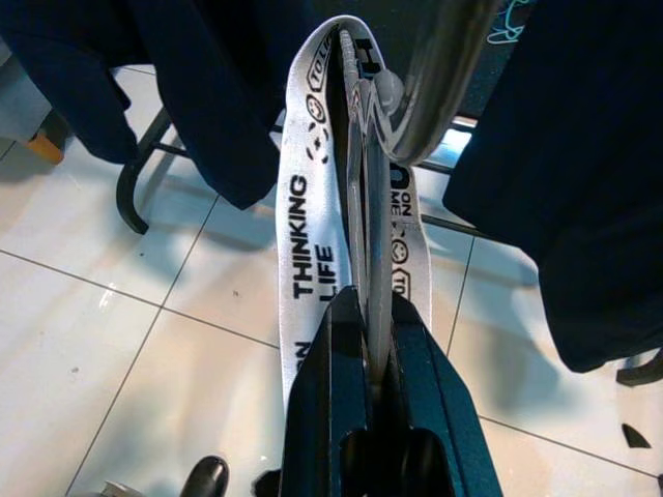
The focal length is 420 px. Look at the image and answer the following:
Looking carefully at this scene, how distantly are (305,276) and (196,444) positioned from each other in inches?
29.32

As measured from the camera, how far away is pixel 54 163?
1009 mm

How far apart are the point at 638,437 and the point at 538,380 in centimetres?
17.6

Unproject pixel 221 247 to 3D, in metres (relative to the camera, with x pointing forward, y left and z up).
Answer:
(0.903, 0.238, -0.013)

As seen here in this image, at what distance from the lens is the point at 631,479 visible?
0.687m

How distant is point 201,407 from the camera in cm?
76.9

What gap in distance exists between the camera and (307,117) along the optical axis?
0.149 metres

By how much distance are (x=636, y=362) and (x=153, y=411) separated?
2.944ft

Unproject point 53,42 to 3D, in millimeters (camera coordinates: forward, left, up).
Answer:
(407, 271, 194)

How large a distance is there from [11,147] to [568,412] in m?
1.376

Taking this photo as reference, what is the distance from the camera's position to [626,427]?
2.376 ft

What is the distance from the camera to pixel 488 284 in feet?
2.776

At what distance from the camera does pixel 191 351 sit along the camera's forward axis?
2.670 feet

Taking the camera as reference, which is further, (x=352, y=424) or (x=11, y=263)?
(x=11, y=263)

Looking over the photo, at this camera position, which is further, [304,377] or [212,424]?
[212,424]

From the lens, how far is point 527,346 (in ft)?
2.600

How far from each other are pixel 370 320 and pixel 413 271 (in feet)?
0.244

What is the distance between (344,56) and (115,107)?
407mm

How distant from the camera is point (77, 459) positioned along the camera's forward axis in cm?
75.2

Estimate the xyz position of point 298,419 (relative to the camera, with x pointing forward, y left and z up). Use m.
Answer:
(0.064, 0.005, -0.027)

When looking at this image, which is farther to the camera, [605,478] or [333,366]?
[605,478]
